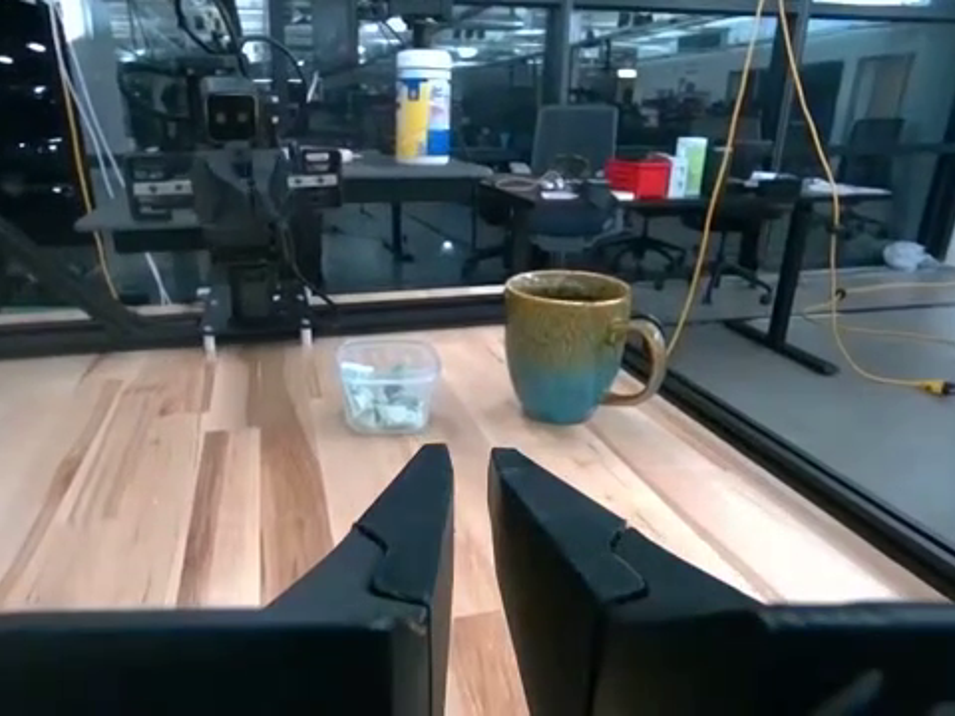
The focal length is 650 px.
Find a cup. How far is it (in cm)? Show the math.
Position in the image: (572, 321)
Edges: (506, 347), (663, 347)
Size in pixels = 663 - 506 = 157 px
Actual size ≈ 12.2 cm
Depth = focal length × actual size / size in pixels = 650 × 12.2 / 157 = 50.5 cm
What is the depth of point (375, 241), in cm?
374.5
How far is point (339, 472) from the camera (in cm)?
47.7
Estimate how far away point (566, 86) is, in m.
3.616
